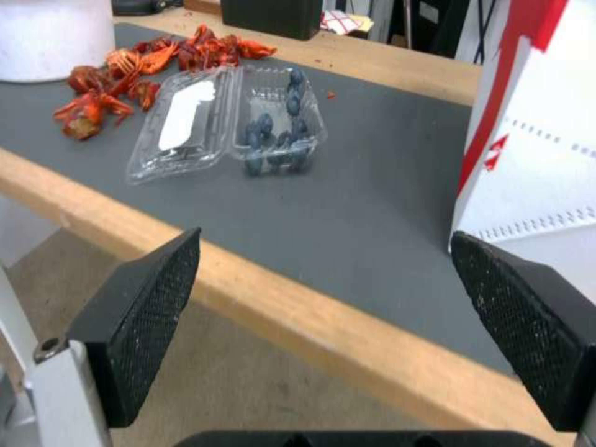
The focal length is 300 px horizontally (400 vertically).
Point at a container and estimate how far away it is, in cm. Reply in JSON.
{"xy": [295, 19], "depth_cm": 67.2}
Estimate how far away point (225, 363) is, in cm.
102.7
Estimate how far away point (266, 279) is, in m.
0.24
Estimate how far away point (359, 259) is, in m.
0.26
